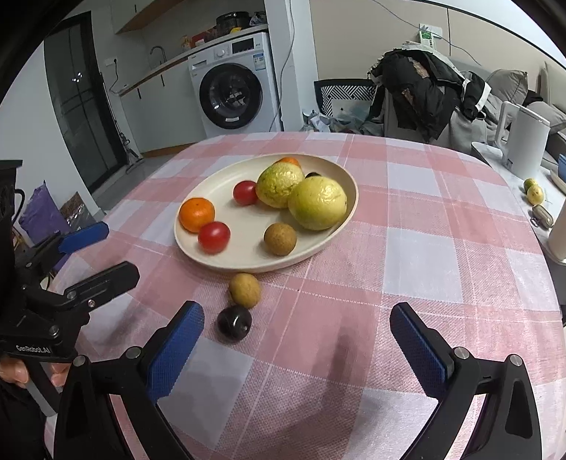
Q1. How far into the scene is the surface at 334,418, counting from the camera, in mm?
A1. 99

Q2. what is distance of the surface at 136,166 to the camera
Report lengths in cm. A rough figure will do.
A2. 217

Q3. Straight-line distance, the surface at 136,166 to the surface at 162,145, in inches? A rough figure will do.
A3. 20

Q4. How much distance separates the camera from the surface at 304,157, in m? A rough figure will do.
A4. 0.29

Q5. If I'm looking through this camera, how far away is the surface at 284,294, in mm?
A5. 174

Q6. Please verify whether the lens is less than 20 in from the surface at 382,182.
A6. Yes.

